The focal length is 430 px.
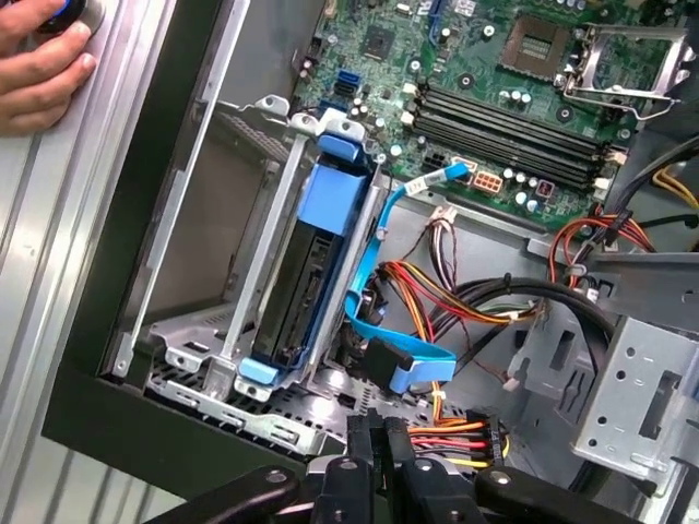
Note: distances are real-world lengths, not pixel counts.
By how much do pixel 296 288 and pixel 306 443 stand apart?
2.62 inches

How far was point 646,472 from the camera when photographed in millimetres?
173

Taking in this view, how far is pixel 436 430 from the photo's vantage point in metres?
0.166

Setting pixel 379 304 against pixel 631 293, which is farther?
pixel 379 304

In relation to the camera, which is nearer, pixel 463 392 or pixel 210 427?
pixel 210 427

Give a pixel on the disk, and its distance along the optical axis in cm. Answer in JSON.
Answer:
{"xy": [310, 290], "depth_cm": 19.5}

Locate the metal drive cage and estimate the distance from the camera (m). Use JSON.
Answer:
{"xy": [217, 360], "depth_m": 0.200}

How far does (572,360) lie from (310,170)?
7.93 inches

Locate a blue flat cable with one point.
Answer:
[403,365]

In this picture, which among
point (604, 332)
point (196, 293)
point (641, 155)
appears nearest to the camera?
point (604, 332)

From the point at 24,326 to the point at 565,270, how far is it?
451 millimetres

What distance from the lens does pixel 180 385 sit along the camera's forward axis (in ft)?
0.615

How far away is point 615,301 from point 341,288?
6.59 inches

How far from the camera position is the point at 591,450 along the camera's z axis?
0.174m

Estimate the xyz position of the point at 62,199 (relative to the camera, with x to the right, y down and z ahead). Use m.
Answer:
(-0.249, -0.060, 0.371)

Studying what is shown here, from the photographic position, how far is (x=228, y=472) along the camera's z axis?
0.591 feet

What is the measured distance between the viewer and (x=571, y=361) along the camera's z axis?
0.270 m

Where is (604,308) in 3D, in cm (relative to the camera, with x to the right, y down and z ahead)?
(15.4, 2.5, 25.9)

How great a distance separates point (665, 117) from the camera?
0.948ft

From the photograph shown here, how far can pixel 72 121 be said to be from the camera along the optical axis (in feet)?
1.206
